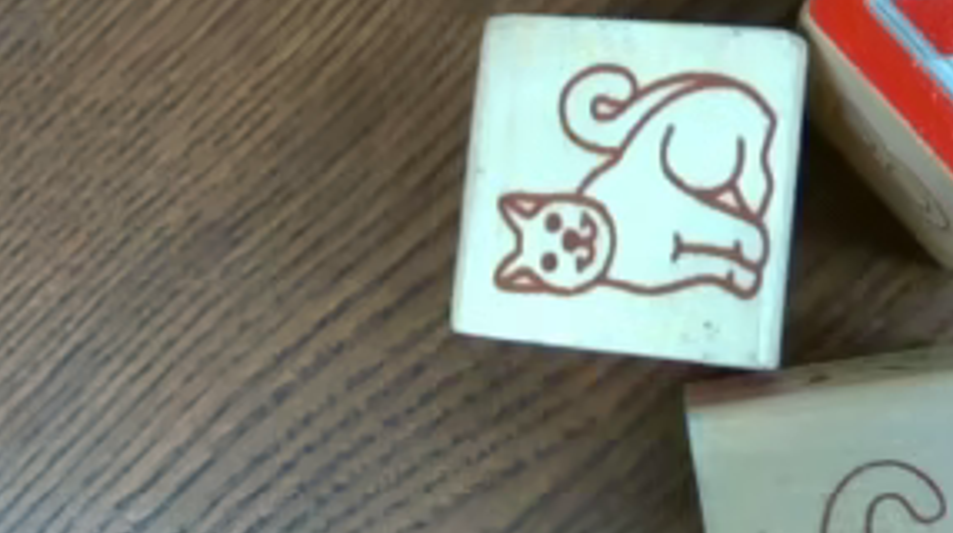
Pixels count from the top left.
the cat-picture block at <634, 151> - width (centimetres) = 2.9
